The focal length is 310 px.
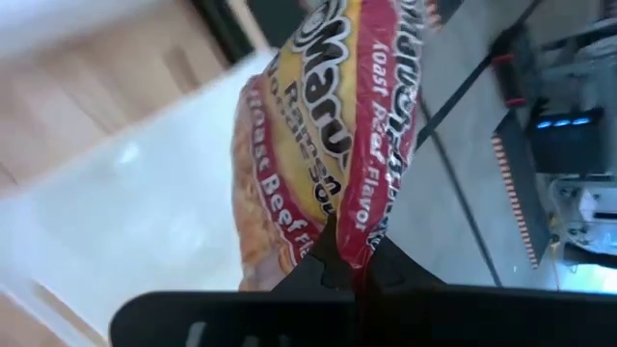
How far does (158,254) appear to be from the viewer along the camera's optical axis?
0.772 feet

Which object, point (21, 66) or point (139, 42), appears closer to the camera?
point (21, 66)

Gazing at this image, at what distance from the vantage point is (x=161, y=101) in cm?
23.9

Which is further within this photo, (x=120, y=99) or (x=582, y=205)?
(x=582, y=205)

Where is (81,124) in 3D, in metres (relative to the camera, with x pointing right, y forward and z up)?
(-0.158, 0.210, 0.035)

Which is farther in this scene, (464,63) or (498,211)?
(498,211)

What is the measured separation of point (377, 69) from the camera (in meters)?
0.09

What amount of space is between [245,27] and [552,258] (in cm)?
400.1

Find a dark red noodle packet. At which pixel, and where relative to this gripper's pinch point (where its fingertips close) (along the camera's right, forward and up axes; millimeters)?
(328, 125), offset (-6, -17, 33)

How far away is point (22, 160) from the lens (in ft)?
0.63

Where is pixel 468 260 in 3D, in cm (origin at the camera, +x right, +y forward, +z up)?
(109.0, 217.9, -59.7)

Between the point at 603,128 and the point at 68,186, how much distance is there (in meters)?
3.33

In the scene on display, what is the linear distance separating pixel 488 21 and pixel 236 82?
273.1cm

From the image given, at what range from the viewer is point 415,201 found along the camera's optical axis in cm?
181.1

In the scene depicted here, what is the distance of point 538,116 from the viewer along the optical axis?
2.85m

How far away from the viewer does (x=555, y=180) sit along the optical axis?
3.20m

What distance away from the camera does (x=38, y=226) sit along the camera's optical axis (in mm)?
196

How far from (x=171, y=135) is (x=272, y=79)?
0.16m
